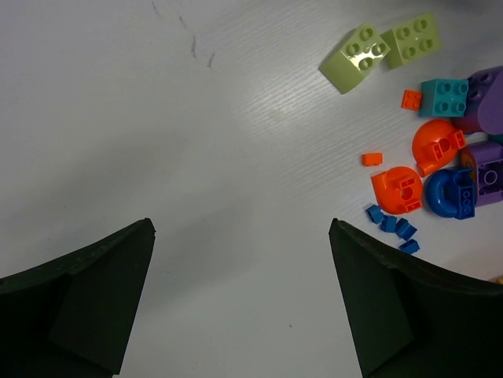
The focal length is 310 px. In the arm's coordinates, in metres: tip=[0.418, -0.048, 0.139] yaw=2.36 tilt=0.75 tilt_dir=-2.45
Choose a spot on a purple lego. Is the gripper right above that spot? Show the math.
Purple lego: at (482, 117)
Going straight down, the gripper lands at: (234, 192)
Error right in the picture ≈ 0.214 m
Error up in the picture ≈ 0.064 m
Picture right, in the arm's axes = (cos(yaw), sin(yaw)) = (cos(2.36), sin(2.36)) = (-0.710, 0.704)
Picture up, in the arm's axes = (-sin(yaw), cos(yaw)) = (-0.704, -0.710)
Move = error right × picture right + error up × picture up = 0.214 × (-0.710, 0.704) + 0.064 × (-0.704, -0.710) = (-0.197, 0.105) m
Target = tip + move = (0.418, -0.048) + (-0.197, 0.105) = (0.221, 0.057) m
Distance to move = √((-0.197)² + 0.105²) = 0.223 m
Lined up (within 0.02 m)? 0.223 ≥ 0.02, so no
